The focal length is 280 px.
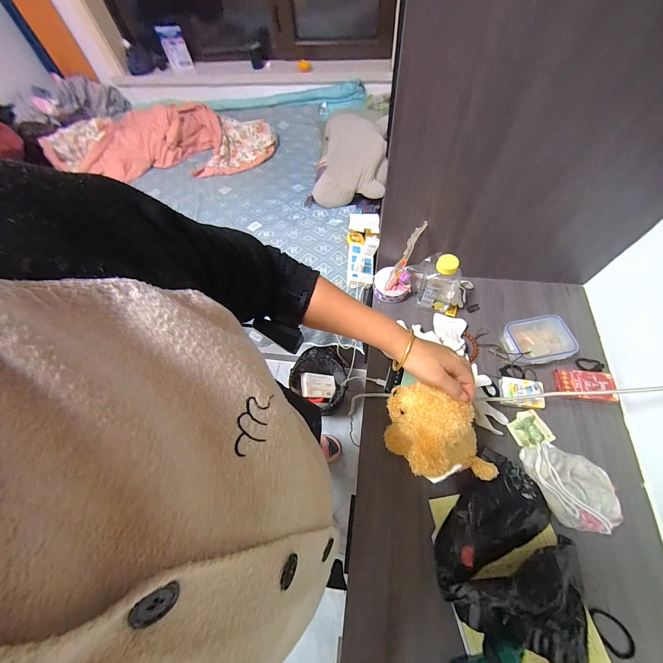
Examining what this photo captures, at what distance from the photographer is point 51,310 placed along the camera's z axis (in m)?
0.14

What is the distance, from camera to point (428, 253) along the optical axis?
2.255 ft

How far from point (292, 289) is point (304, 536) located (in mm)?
263

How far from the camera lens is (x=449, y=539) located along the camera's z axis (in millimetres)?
470

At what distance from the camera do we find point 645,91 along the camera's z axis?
374mm

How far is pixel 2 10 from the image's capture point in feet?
4.70

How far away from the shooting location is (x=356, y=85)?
5.648 ft

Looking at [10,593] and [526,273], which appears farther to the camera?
[526,273]

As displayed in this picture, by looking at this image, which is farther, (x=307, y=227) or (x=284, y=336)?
(x=307, y=227)

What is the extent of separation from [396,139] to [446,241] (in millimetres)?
253

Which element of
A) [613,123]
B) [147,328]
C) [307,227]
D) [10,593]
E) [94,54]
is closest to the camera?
[10,593]

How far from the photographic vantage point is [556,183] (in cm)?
50.6

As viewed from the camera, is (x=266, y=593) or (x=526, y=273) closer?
(x=266, y=593)

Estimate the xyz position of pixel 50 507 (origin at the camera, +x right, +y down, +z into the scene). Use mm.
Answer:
(-116, 72, 116)

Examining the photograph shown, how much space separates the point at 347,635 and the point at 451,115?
83.8 centimetres

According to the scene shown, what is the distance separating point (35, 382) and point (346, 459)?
131.5cm

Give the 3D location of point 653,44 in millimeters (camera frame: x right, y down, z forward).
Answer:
(383, -341, 337)

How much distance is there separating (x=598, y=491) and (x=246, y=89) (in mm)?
2602

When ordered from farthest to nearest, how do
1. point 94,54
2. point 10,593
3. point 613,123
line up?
point 94,54 → point 613,123 → point 10,593

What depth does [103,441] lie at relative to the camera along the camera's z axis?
0.13 meters

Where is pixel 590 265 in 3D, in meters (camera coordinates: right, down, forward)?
(0.605, -0.154, 0.662)

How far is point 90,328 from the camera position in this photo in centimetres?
15.0

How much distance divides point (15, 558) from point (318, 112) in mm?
2280
